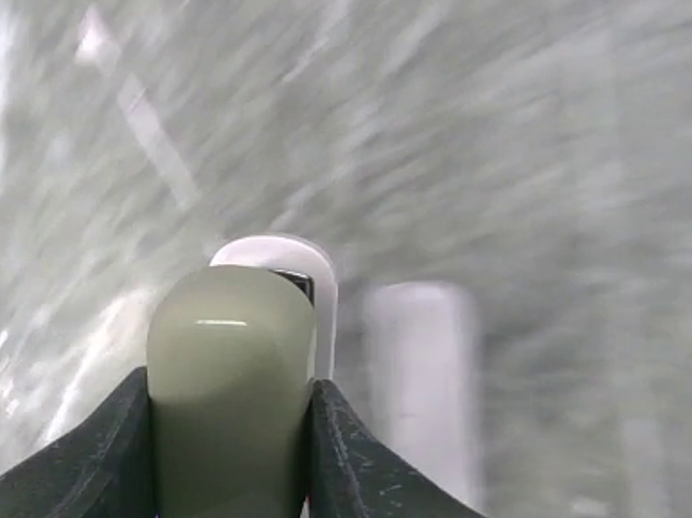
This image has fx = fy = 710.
What's the z-distance of the spot at (685, 13) from the camera?
In this image, the depth of the spot at (685, 13) is roughly 33.3 cm.
Less than 24 cm from the camera: is that where the spot at (505, 434) is? Write 1 for yes and 0 for no.
0
What distance is there between the spot at (642, 214) and the spot at (691, 121)?
Taking depth into account, the spot at (642, 214) and the spot at (691, 121) are 4.7 cm apart.
The spot at (105, 195) — depth?
From the viewpoint of this photo, the spot at (105, 195) is 29.9 cm away.
Tell me how far into the scene the spot at (691, 121) sits, measured from the camera.
The depth of the spot at (691, 121) is 32.8 cm.
